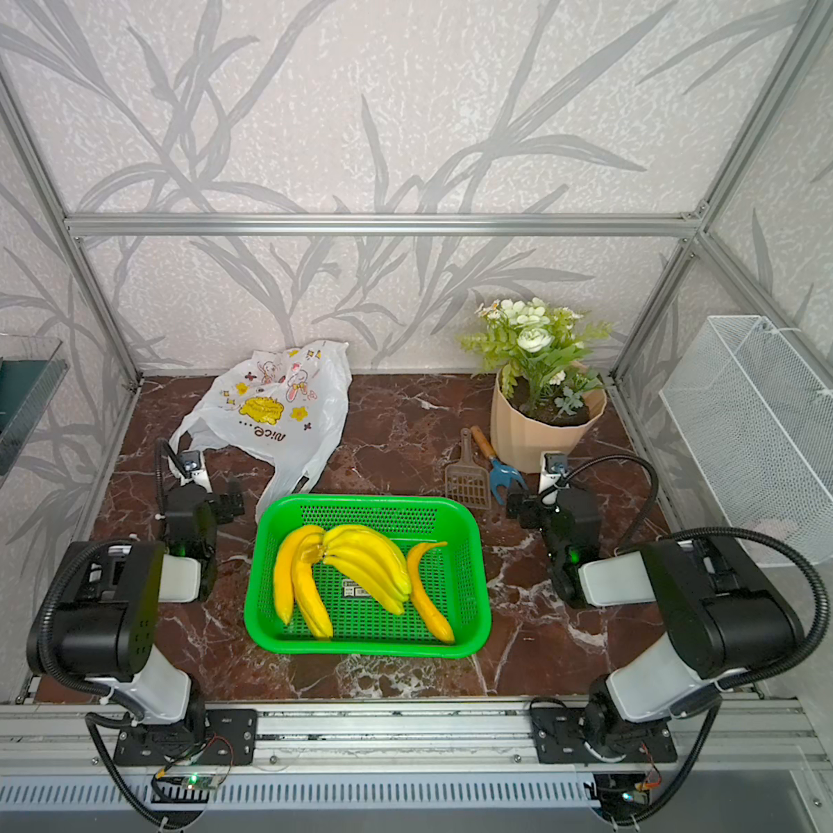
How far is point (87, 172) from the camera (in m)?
0.898
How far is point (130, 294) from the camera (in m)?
1.095
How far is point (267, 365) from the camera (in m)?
1.187
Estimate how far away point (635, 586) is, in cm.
59.1
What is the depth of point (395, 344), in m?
1.214
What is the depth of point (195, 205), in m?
0.951
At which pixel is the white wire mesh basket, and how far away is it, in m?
(802, 493), 0.626 m
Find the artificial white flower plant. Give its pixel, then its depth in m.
(536, 347), 0.860 m
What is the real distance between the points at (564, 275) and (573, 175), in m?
0.210
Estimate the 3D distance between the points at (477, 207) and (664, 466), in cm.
68.4
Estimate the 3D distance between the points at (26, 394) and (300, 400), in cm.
52.6
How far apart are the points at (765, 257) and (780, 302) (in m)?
0.083
